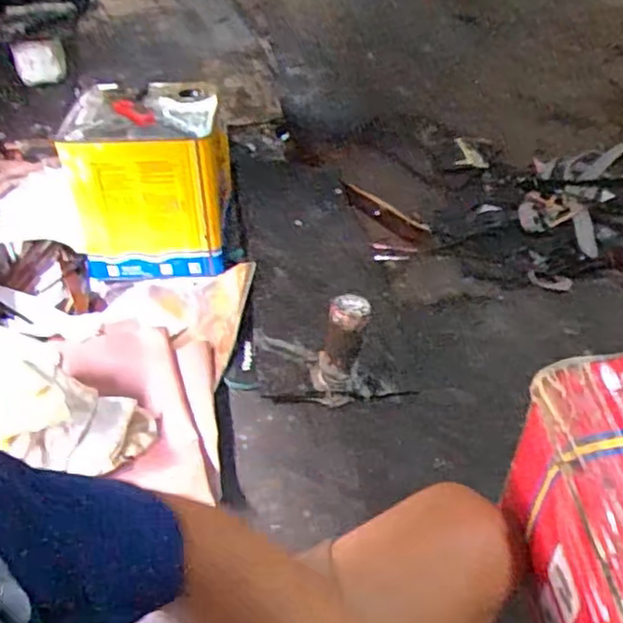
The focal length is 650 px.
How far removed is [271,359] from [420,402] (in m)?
0.235

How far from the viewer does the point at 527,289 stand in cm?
114.6

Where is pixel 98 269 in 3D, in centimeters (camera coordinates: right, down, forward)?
(-37.4, -7.3, 113.5)

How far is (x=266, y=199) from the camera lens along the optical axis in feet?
4.440

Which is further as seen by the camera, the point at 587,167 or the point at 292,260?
the point at 587,167

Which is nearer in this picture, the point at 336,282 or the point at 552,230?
the point at 336,282

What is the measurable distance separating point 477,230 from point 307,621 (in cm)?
102.2

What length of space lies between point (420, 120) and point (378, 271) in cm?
56.5

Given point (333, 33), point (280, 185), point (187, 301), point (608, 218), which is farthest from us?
point (333, 33)

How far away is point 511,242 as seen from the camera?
48.17 inches

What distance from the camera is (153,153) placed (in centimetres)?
100.8

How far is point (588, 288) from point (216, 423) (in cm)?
67.8

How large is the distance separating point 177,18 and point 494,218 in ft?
5.000

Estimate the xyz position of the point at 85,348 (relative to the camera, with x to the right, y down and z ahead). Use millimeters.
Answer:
(-351, 57, 1005)

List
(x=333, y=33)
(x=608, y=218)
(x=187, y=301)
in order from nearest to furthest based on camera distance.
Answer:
(x=187, y=301) → (x=608, y=218) → (x=333, y=33)

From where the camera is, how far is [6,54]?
1.767m

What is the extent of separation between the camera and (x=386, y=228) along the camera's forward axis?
128.8 centimetres

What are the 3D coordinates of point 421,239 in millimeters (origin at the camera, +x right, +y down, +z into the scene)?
(216, -142, 1272)

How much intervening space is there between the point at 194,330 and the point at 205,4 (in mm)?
1723

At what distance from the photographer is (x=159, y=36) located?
83.52 inches

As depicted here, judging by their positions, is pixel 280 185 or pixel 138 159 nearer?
pixel 138 159

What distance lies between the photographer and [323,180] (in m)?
1.415

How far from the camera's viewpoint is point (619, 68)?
1636 millimetres
